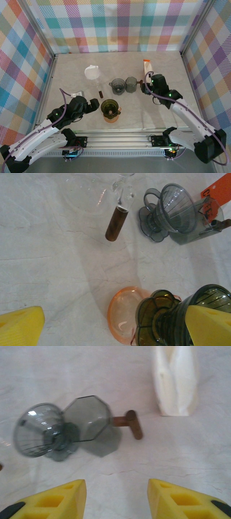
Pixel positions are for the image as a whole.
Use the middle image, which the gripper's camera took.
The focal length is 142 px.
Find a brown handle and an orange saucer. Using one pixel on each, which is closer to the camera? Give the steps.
Brown handle: pixel (116, 223), depth: about 22.0 cm
Orange saucer: pixel (124, 317), depth: about 26.9 cm
Comparison: 22.0 < 26.9
Closer: brown handle
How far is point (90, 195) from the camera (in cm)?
28.2
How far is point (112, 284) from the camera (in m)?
0.271
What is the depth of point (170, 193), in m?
0.289
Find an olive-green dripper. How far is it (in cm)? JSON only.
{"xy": [173, 317], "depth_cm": 14.1}
